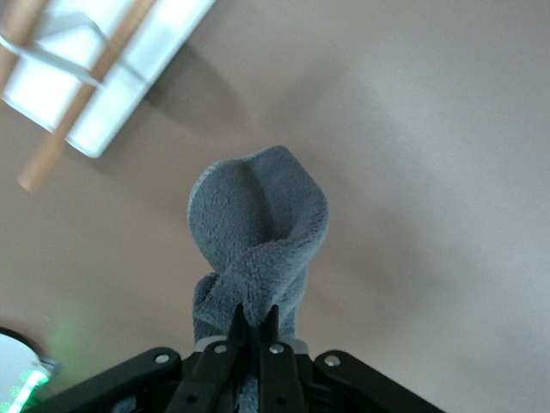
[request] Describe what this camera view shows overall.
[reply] A black gripper at the bottom of the view is pinching a bunched-up grey-blue cloth in front of a plain, pale surface. At the upper left there is a bright white panel with wooden rods near it. A rounded object with a glowing green light is partly visible at the lower left.
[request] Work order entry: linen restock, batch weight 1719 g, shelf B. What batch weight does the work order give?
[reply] 1719 g
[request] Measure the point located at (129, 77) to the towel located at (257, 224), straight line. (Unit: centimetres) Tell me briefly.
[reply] approx 24.6cm
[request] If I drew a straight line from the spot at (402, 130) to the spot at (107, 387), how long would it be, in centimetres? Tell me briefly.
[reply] roughly 38.2cm
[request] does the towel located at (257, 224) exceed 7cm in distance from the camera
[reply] Yes
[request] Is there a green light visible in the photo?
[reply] Yes, there is a green light.
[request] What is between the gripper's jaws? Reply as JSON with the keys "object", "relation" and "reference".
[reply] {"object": "grey-blue cloth", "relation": "between", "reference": "black gripper jaws"}
